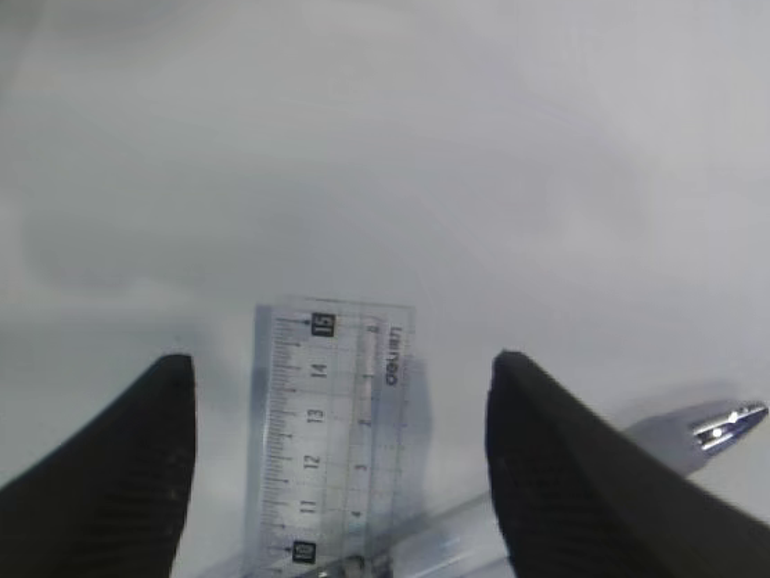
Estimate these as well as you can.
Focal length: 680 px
Estimate the distance from the fingertips to the ruler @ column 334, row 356.
=> about 0.041 m
